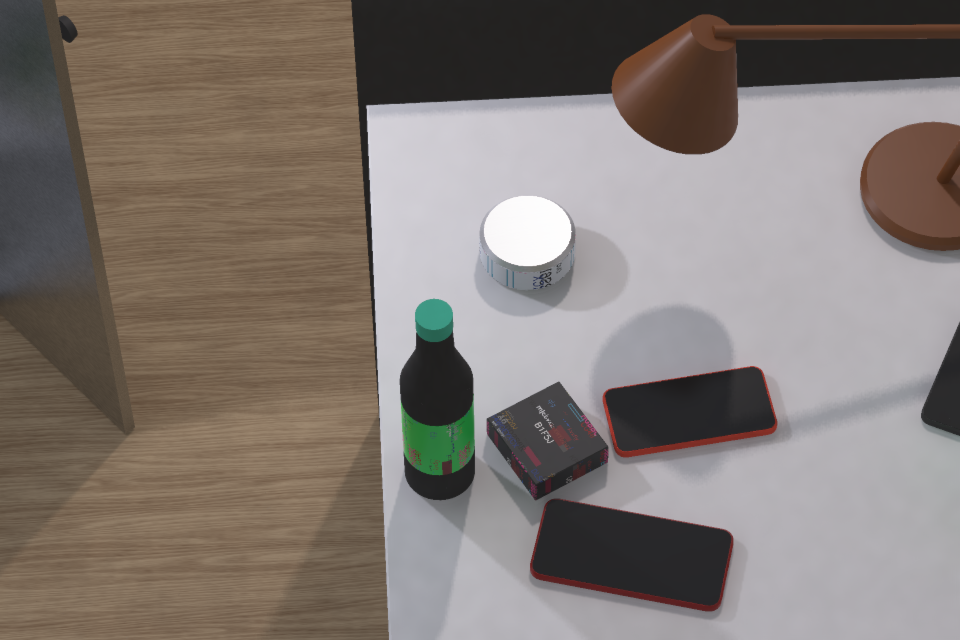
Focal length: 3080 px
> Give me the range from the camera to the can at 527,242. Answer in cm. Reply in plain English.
Seen from the camera, the can at 527,242 lies at a depth of 270 cm.
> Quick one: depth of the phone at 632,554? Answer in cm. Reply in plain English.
From where the picture was taken, the phone at 632,554 is about 255 cm away.
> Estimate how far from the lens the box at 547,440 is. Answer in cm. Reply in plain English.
The box at 547,440 is at a depth of 260 cm.
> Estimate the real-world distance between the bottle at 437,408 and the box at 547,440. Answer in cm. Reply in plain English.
The box at 547,440 lies at a distance from the bottle at 437,408 of about 15 cm.
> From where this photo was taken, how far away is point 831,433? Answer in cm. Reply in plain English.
Seen from the camera, point 831,433 lies at a depth of 263 cm.
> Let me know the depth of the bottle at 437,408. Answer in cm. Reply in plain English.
The bottle at 437,408 lies at roughly 248 cm from the camera.
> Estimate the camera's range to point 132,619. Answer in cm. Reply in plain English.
Point 132,619 lies at roughly 335 cm from the camera.
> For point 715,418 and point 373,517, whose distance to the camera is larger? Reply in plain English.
From the camera's viewpoint, the farther of point 715,418 and point 373,517 is point 373,517.
